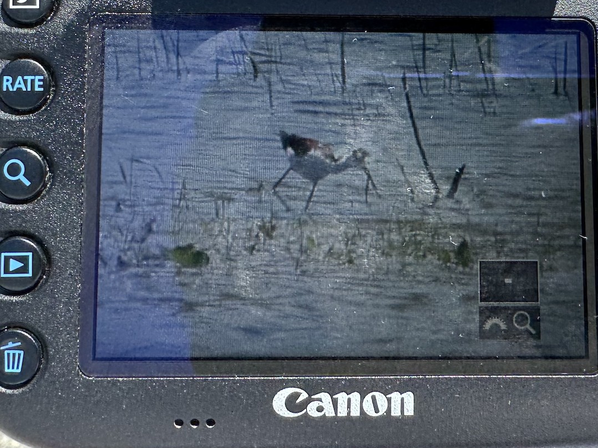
For the log: distance between the spot at pixel <160, 328> and the lcd screen at pixel <345, 192>? Answer in millimetres.
Approximately 31 millimetres
I'd like to know the distance between the spot at pixel <597, 307> and the spot at pixel <394, 5>. Answer in millimetres.
Approximately 49 millimetres
Judge whether the spot at pixel <597, 307> lies more than 100 millimetres away from the camera.
Yes
Camera-to-lcd screen range? Answer in millimetres.
Approximately 146 millimetres
What's the distance from my viewpoint to the spot at pixel <394, 5>? Answer in millimetres.
Approximately 150 millimetres
Give the depth of the spot at pixel <160, 328> relative to the camera. Answer in millimetres.
Approximately 145 millimetres
